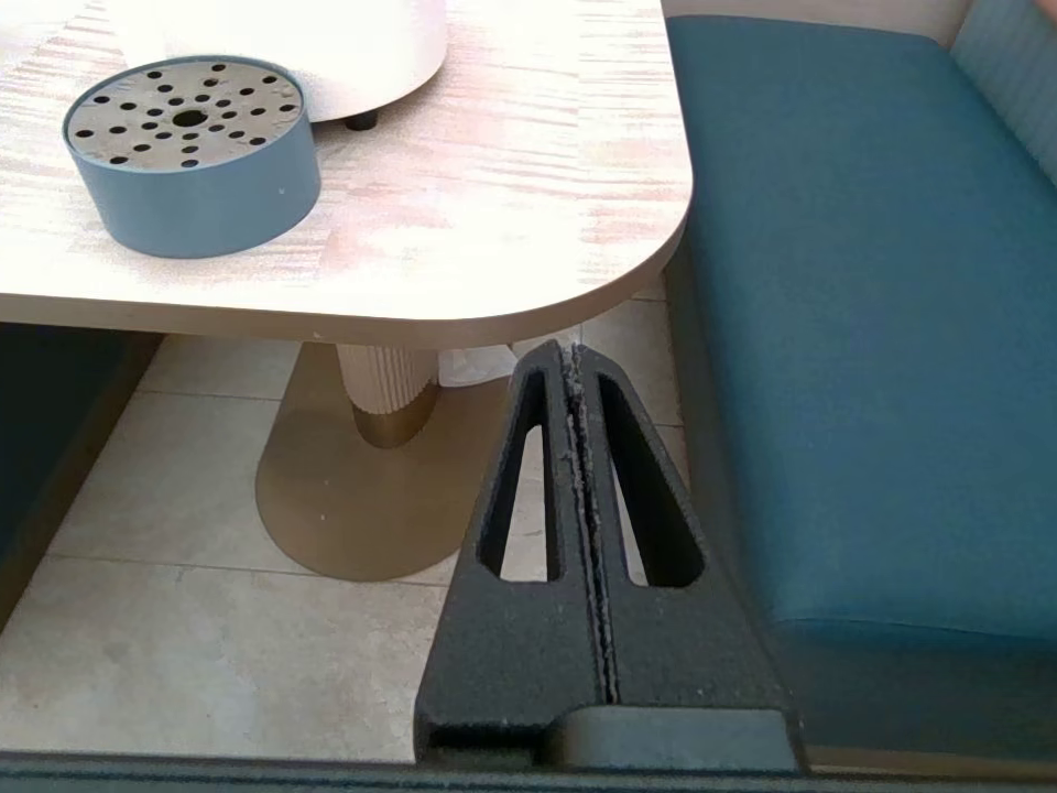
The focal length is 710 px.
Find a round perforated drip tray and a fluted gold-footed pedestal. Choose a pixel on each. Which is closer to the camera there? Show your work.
Round perforated drip tray: at (186, 113), depth ≈ 37.6 cm
Fluted gold-footed pedestal: at (378, 455), depth ≈ 119.2 cm
Depths: 37.6 < 119.2
Answer: round perforated drip tray
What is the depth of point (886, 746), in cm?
78.0
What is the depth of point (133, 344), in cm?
123.6
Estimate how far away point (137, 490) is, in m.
1.143
